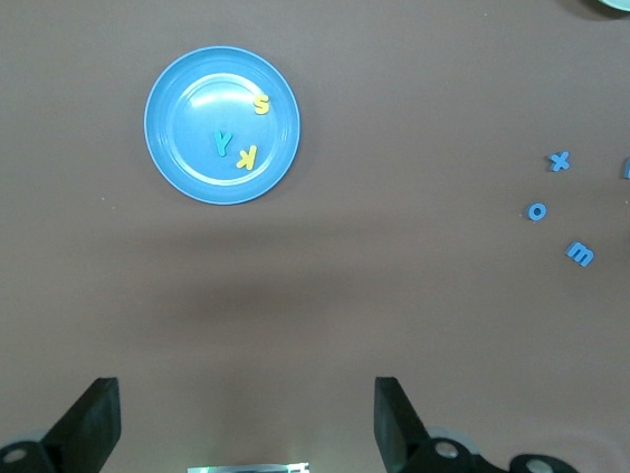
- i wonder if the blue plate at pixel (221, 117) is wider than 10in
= No
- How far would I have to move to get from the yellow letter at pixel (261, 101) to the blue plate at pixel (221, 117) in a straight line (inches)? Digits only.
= 2.2
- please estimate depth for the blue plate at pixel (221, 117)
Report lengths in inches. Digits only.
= 22.2
